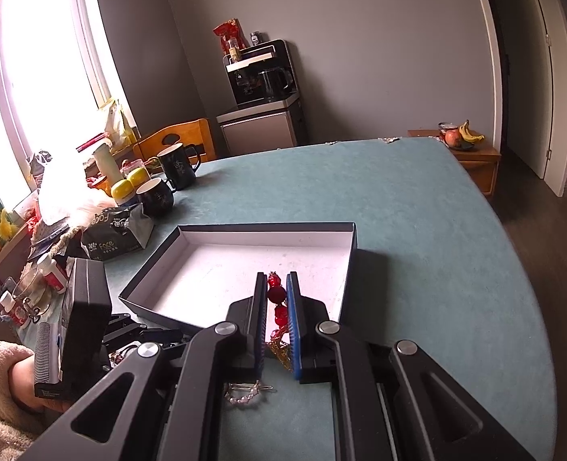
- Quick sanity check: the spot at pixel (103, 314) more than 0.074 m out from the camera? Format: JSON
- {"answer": true}
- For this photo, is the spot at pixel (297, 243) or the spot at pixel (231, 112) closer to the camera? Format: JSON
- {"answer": "spot at pixel (297, 243)"}
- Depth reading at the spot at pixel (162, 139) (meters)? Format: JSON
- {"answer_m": 0.910}
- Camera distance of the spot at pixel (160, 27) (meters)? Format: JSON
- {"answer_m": 1.030}
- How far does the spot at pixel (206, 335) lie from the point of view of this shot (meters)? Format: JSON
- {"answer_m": 0.073}
